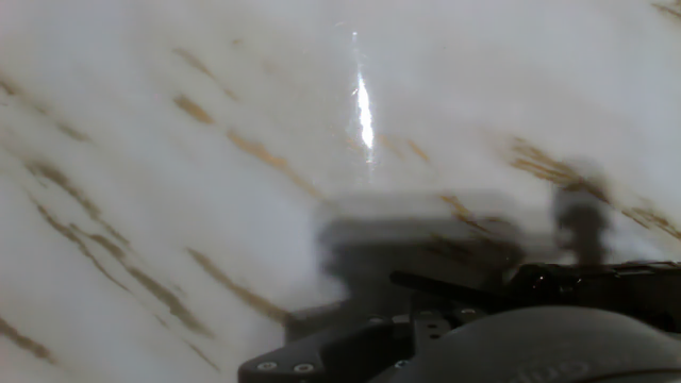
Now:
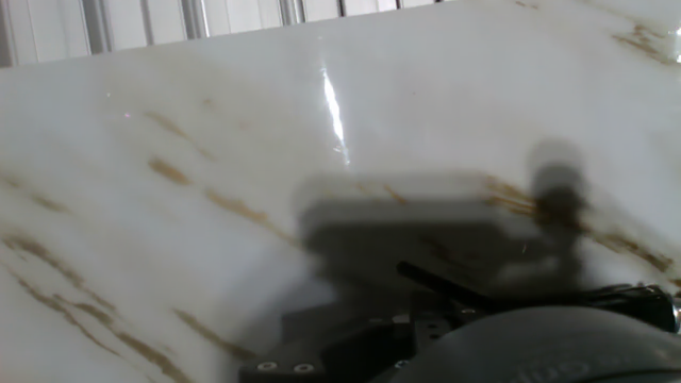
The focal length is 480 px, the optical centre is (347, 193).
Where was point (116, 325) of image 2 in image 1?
[128, 259]
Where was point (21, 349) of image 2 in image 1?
[33, 276]
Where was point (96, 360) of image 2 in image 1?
[105, 293]
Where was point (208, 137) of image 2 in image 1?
[234, 78]
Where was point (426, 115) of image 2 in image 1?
[456, 71]
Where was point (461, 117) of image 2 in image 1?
[492, 75]
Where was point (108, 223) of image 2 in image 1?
[128, 157]
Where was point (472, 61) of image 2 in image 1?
[508, 18]
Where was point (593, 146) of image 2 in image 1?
[627, 115]
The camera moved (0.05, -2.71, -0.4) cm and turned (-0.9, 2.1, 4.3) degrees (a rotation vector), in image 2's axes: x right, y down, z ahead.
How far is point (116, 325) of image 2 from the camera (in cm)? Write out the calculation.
In image 1: (128, 259)
Lens distortion: small
Without the rotation = (128, 259) rotated by (0.9, -2.1, -4.3) degrees = (112, 270)
Parallax in y = 270 − 325 = -55 px
Pixels from centre = 270 − 193 = 77 px
Depth = (focal length × move down − pixels from centre × move ahead) / parallax = (480 × (-2.71) − 77 × (-0.4)) / (-55) = (-1300.8 − (-30.8)) / (-55) = -1270 / (-55) = 23.1 cm
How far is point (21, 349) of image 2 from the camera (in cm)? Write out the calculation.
In image 1: (33, 276)
Lens distortion: small
Without the rotation = (33, 276) rotated by (0.9, -2.1, -4.3) degrees = (15, 295)
Parallax in y = 295 − 349 = -54 px
Pixels from centre = 295 − 193 = 102 px
Depth = (focal length × move down − pixels from centre × move ahead) / parallax = (480 × (-2.71) − 102 × (-0.4)) / (-54) = (-1300.8 − (-40.8)) / (-54) = -1260 / (-54) = 23.3 cm
